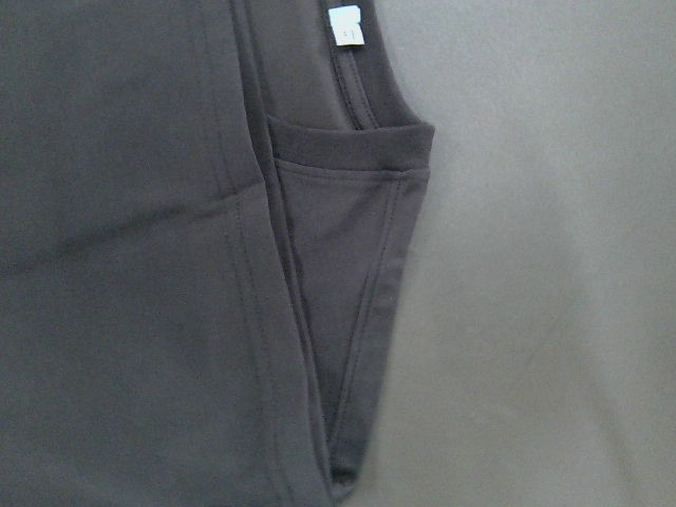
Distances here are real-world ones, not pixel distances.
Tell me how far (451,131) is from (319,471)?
5.96 inches

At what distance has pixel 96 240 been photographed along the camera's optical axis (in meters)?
0.219

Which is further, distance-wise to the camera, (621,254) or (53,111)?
(53,111)

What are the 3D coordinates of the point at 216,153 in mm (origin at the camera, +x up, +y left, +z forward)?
(43, 55, 216)

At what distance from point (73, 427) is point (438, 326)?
0.541 ft

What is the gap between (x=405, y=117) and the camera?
0.683ft

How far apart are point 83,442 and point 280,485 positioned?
3.51 inches

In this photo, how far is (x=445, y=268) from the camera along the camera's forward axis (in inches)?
8.03

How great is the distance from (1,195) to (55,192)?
0.027 m

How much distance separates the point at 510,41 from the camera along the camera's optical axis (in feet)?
0.682

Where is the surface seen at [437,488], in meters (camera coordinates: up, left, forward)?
(-0.095, -0.040, 0.197)

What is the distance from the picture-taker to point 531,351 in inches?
7.76

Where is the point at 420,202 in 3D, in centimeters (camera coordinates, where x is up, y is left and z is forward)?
(2.1, -3.4, 20.6)

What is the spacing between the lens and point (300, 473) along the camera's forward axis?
7.83 inches

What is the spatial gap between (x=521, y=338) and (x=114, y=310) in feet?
0.572

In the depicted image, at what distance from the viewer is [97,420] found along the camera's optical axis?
0.213m

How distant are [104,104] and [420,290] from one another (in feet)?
0.546

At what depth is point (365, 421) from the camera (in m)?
0.201

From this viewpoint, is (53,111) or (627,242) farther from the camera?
(53,111)

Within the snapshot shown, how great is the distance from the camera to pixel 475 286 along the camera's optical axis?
202 millimetres
